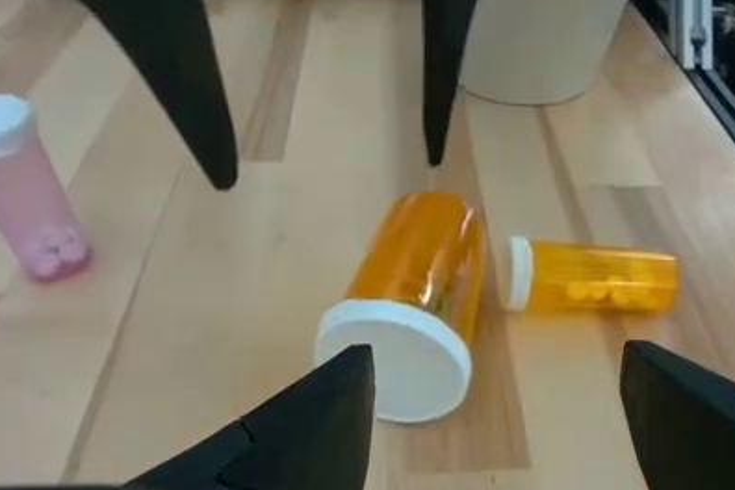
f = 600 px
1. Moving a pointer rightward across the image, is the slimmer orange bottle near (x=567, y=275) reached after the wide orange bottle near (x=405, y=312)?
Yes.
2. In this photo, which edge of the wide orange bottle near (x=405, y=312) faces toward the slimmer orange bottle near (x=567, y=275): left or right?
Right.
